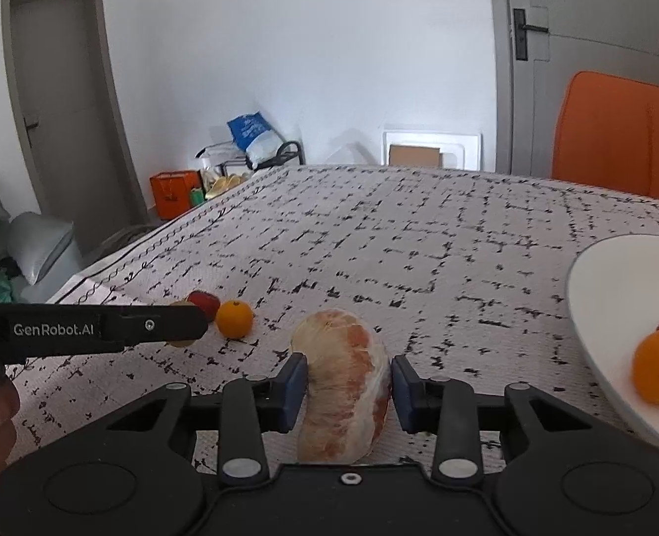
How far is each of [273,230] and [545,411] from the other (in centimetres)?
31.7

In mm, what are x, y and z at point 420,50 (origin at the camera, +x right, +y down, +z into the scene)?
(387, -966, 1395)

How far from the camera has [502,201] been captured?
13.73 inches

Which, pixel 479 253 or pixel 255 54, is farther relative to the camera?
pixel 255 54

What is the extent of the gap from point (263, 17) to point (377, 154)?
38.70 inches

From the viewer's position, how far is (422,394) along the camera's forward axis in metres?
0.095

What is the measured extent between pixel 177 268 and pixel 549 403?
0.315m

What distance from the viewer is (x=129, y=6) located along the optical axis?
182.8 cm

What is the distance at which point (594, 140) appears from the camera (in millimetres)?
498

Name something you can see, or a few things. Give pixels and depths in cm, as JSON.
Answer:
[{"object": "peeled citrus", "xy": [343, 387], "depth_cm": 11.9}, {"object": "white plate", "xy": [637, 274], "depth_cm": 18.7}]

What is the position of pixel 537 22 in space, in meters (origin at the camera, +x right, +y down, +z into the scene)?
(0.828, -1.012, 1.081)

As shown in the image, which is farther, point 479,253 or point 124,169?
point 124,169

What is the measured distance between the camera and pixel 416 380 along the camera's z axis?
101 millimetres

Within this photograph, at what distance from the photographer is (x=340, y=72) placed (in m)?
1.622

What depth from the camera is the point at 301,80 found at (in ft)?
5.673

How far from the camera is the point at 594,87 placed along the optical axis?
0.492 meters

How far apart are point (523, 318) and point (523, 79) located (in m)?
1.494

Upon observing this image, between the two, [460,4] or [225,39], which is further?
[225,39]
